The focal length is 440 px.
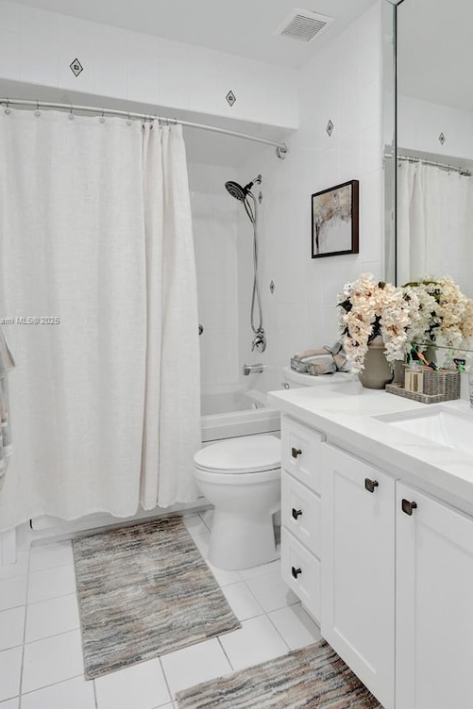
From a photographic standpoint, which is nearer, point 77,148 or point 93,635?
point 93,635

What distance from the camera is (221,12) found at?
1911 millimetres

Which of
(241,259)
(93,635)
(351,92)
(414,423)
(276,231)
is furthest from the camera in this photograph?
(241,259)

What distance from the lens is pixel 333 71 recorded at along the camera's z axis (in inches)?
83.5

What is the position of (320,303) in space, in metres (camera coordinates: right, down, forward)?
(0.45, -0.28, 2.36)

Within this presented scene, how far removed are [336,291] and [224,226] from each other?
1.53 metres

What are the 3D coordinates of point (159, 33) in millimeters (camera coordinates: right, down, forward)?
(-382, -1588, 2070)

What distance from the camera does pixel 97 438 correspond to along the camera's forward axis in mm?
2205

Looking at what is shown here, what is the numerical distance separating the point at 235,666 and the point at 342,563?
526mm

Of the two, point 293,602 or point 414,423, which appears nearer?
point 414,423

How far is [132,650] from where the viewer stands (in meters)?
1.59

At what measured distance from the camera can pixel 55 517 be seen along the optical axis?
221cm

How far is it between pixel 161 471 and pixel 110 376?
56 centimetres

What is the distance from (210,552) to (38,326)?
130cm

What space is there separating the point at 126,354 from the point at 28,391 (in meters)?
0.46

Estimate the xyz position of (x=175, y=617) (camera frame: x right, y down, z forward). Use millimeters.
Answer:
(-228, 968, 1729)

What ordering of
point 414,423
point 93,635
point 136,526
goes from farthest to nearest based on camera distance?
point 136,526
point 93,635
point 414,423

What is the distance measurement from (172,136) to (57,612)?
217cm

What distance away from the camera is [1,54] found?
1842 mm

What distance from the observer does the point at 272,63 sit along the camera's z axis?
7.72ft

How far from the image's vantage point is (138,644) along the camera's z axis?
161 cm

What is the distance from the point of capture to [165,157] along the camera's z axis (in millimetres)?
2209
